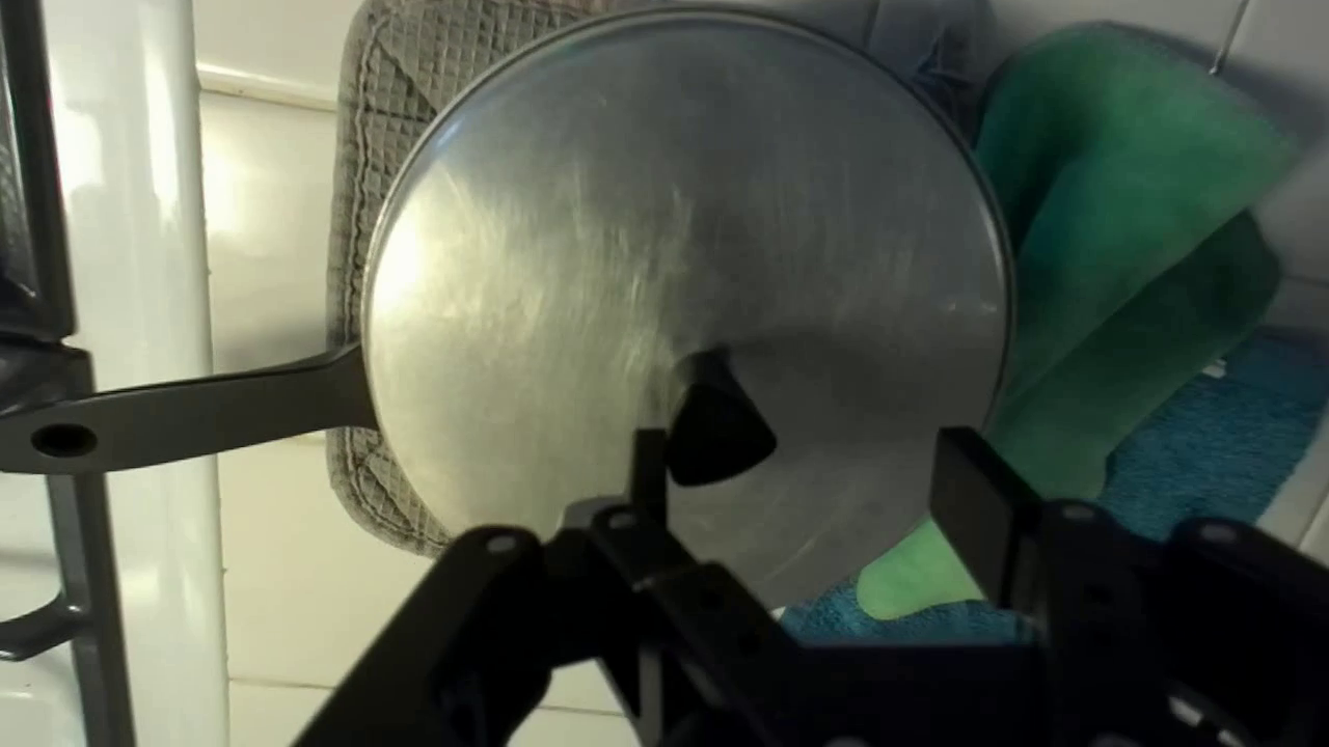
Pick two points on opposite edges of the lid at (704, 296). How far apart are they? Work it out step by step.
Actual span ≈ 15.4 cm
Edges: (378, 220), (1001, 365)
Span in the image = √((1001 − 378)² + (365 − 220)²) = 640 px
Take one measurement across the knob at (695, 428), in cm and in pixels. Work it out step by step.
Actual span ≈ 2.0 cm
Edges: (666, 447), (748, 396)
Span in the image = √((748 − 666)² + (447 − 396)²) = 97 px
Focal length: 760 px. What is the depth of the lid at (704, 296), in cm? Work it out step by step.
Depth = focal length × actual span / span in the image = 760 × 15.4 / 640 = 18.3 cm
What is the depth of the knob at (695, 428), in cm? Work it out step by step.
Depth = focal length × actual span / span in the image = 760 × 2.0 / 97 = 15.7 cm
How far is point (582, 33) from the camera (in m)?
0.159
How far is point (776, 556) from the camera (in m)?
0.208
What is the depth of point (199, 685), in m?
0.313
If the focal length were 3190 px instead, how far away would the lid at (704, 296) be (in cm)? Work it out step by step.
Depth = focal length × actual span / span in the image = 3190 × 15.4 / 640 = 76.8 cm
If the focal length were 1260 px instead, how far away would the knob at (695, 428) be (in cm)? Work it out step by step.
Depth = focal length × actual span / span in the image = 1260 × 2.0 / 97 = 26.0 cm
